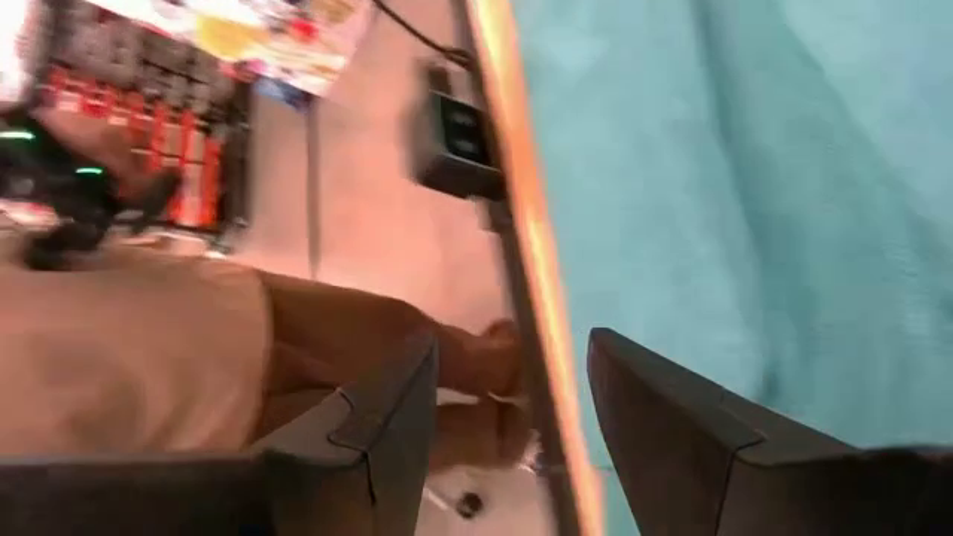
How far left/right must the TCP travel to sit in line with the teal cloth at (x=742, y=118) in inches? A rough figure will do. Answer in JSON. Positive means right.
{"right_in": 3}

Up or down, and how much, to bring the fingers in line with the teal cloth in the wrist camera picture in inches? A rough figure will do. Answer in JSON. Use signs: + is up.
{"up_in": 2}

